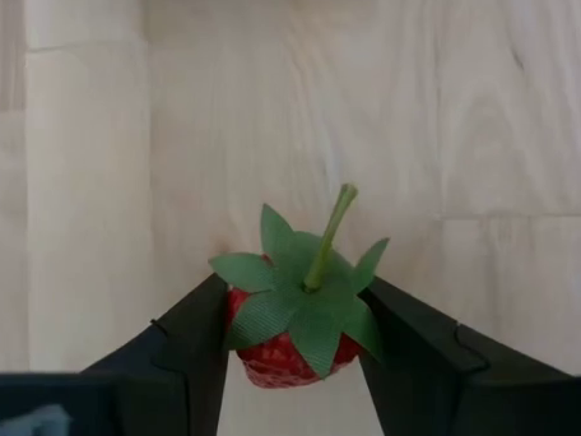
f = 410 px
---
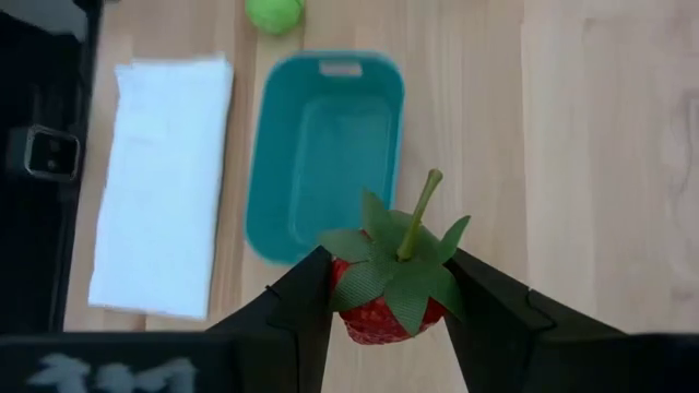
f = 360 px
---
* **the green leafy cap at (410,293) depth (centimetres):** 9
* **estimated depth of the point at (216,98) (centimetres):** 33
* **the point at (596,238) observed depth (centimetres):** 27
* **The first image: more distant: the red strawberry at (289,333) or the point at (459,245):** point at (459,245)
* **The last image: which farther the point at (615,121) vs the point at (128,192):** point at (128,192)
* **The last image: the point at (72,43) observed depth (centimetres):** 39
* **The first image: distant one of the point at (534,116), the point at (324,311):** point at (534,116)
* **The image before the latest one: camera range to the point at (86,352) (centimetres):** 14
